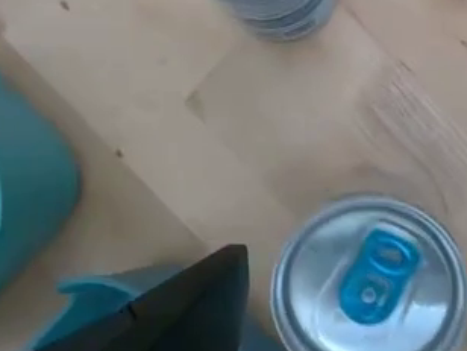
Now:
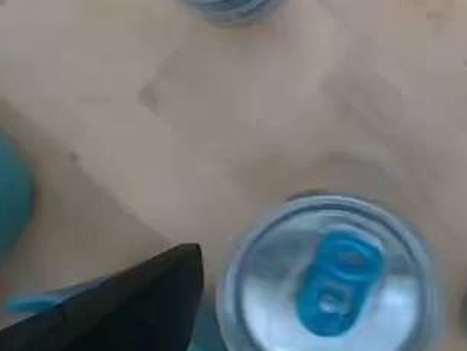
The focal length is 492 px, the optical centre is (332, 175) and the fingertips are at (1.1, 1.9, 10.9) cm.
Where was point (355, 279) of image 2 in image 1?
[393, 274]
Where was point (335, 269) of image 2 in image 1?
[377, 264]
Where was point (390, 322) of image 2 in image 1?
[423, 316]
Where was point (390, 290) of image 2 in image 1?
[424, 287]
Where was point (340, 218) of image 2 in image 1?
[383, 218]
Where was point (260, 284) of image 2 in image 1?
[307, 275]
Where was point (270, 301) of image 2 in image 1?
[316, 291]
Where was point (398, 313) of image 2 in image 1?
[430, 308]
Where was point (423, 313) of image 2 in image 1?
[454, 309]
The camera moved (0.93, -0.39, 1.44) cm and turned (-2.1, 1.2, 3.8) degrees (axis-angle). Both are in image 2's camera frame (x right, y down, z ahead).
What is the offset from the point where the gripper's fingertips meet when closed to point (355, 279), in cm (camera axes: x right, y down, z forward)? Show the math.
Match in image 1: (393, 274)
Lens distortion: small
Without the rotation = (393, 274) rotated by (2.1, -1.2, -3.8) degrees = (388, 251)
Shift in x = 388 − 355 = 33 px
Pixels from centre = 388 − 332 = 56 px
Depth = (focal length × move right − pixels from centre × move ahead) ÷ shift = (492 × 0.93 − 56 × 1.44) ÷ 33 = (457.56 − 80.64) ÷ 33 = 376.92 ÷ 33 = 11.4 cm
Right of the camera = (x − centre x) × depth ÷ focal length = (355 − 332) × 11.4 ÷ 492 = 0.5 cm
Down from the camera = (y − centre y) × depth ÷ focal length = (279 − 175) × 11.4 ÷ 492 = 2.4 cm
From the fingertips = (right, down, depth) − fingertips = (0.5, 2.4, 11.4) − (1.1, 1.9, 10.9) = (-0.6, 0.5, 0.5) cm
Is that point where the fingertips would close? yes
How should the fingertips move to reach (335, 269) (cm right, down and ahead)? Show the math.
Match in image 1: (377, 264)
Lens distortion: small
Without the rotation = (377, 264) rotated by (2.1, -1.2, -3.8) degrees = (372, 243)
Shift in x = 372 − 335 = 37 px
Pixels from centre = 372 − 332 = 40 px
Depth = (focal length × move right − pixels from centre × move ahead) ÷ shift = (492 × 0.93 − 40 × 1.44) ÷ 37 = (457.56 − 57.6) ÷ 37 = 399.96 ÷ 37 = 10.8 cm
Right of the camera = (x − centre x) × depth ÷ focal length = (335 − 332) × 10.8 ÷ 492 = 0.1 cm
Down from the camera = (y − centre y) × depth ÷ focal length = (269 − 175) × 10.8 ÷ 492 = 2.1 cm
From the fingertips = (right, down, depth) − fingertips = (0.1, 2.1, 10.8) − (1.1, 1.9, 10.9) = (-1.0, 0.2, -0.1) cm
Is that point where the fingertips would close? yes
